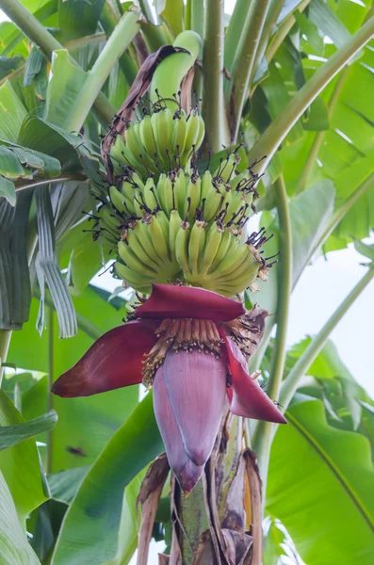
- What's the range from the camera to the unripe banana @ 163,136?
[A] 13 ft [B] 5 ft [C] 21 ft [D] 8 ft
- B
